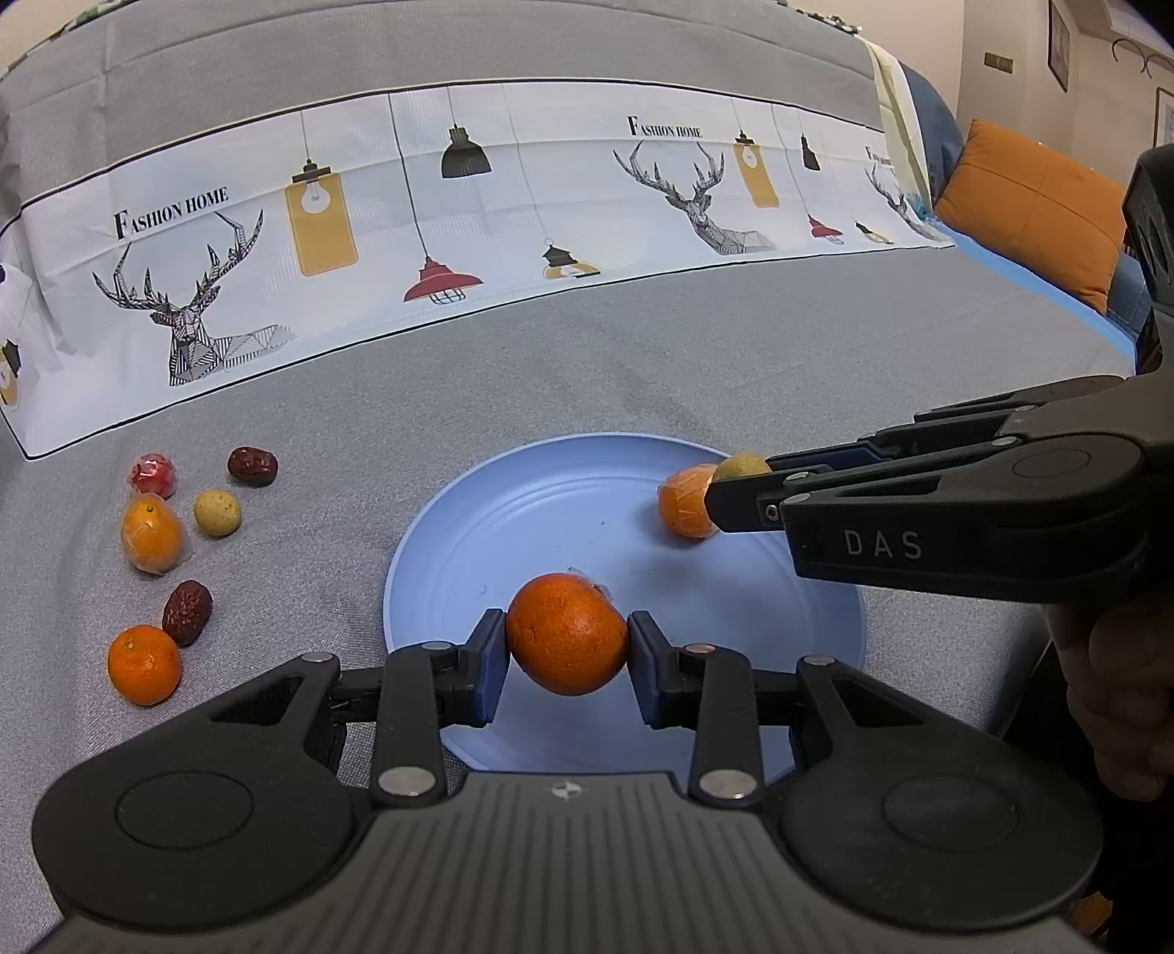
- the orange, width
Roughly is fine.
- 0.03 m
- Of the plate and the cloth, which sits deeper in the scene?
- The cloth
